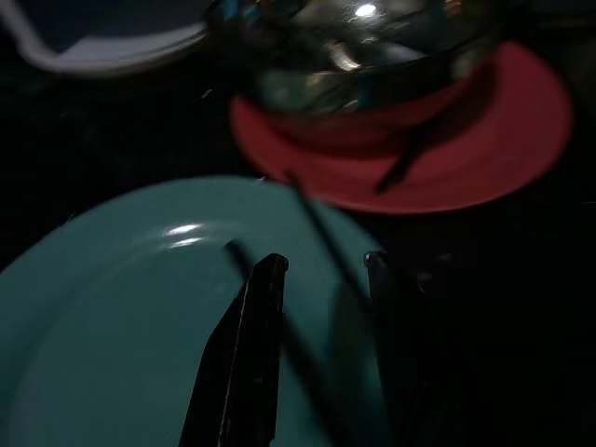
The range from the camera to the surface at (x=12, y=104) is 33.2 cm.
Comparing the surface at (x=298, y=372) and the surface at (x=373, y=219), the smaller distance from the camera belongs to the surface at (x=298, y=372).
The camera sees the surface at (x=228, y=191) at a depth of 20.4 cm.
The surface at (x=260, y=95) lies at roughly 19.2 cm from the camera.
